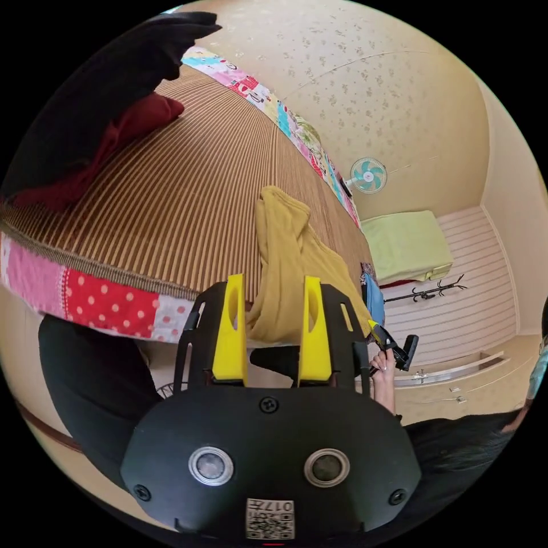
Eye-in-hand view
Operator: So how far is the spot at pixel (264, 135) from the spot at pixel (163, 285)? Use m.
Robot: 0.752
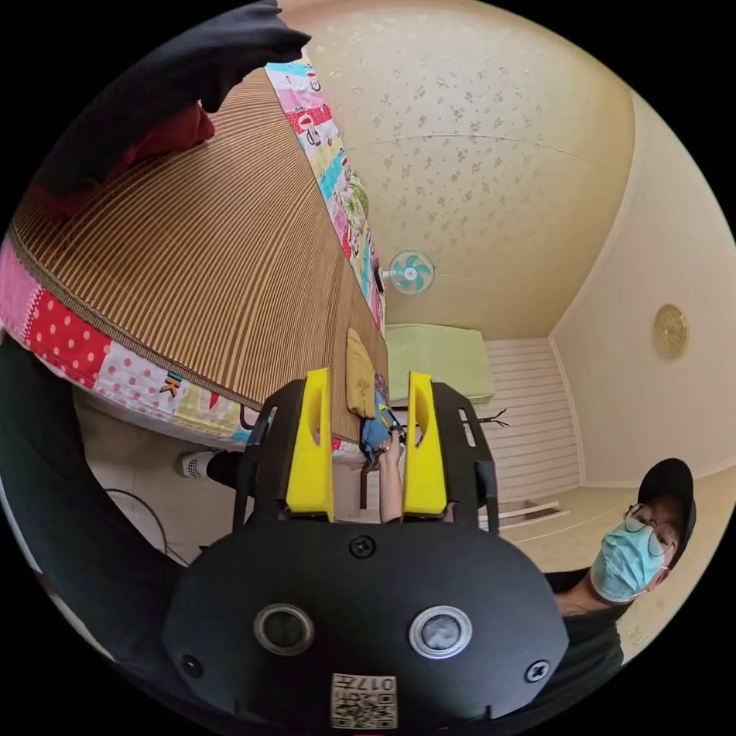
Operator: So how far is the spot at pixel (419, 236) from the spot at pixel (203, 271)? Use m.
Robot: 2.021
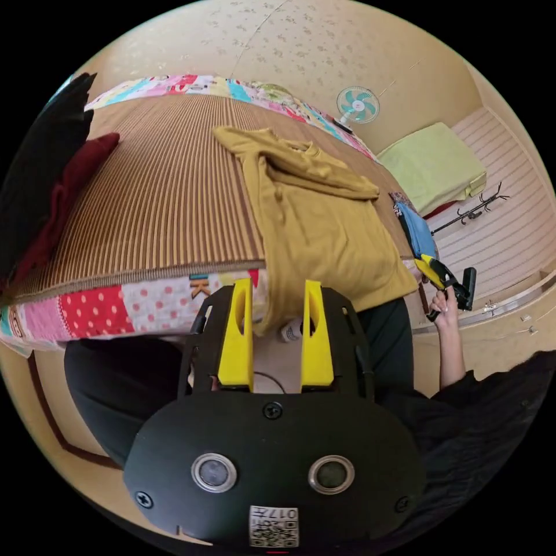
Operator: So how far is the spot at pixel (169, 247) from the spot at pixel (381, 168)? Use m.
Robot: 1.605
